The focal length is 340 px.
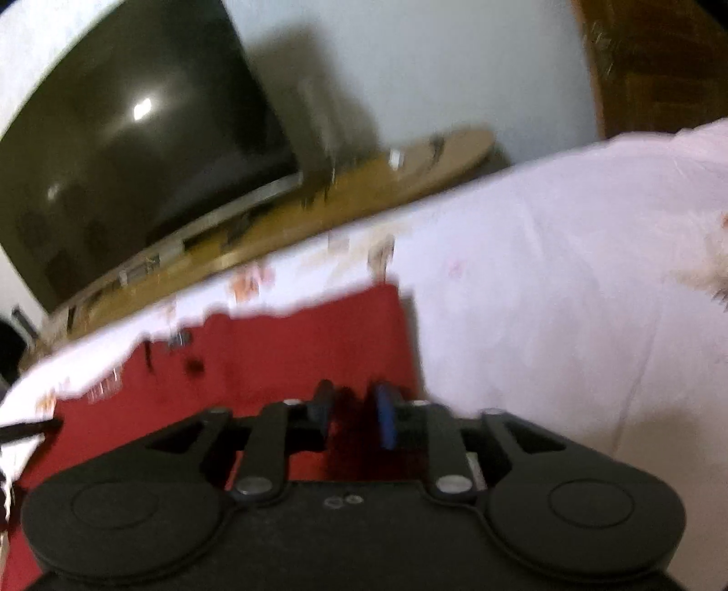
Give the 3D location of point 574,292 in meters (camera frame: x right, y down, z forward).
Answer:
(0.140, -0.012, 0.186)

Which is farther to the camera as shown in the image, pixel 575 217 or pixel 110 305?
pixel 110 305

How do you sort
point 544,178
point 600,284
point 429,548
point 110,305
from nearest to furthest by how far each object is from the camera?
point 429,548, point 600,284, point 544,178, point 110,305

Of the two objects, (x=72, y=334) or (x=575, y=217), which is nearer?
(x=575, y=217)

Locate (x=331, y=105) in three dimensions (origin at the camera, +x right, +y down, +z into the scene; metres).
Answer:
(-0.067, -0.533, 0.754)

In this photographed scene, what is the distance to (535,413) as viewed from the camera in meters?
0.142

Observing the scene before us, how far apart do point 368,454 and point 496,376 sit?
0.082 m

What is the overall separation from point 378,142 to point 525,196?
29.11 inches

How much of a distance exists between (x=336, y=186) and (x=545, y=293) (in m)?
0.664

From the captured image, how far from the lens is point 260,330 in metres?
0.243

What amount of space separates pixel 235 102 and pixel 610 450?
2.655 feet

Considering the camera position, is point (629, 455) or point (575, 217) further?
point (575, 217)

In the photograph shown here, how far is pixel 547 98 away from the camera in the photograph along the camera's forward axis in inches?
31.40

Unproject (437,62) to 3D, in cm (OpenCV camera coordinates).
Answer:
(22.8, -71.6, 75.9)

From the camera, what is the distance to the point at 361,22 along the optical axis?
0.681 m

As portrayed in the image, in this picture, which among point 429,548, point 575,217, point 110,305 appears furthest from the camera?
point 110,305

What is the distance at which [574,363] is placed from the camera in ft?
0.497

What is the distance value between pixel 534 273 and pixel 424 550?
0.213 m

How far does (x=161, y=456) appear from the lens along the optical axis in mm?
60

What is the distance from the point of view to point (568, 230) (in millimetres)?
231

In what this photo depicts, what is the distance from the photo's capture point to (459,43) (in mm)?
715

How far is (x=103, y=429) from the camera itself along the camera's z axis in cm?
21.4

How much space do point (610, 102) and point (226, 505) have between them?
1.221 m
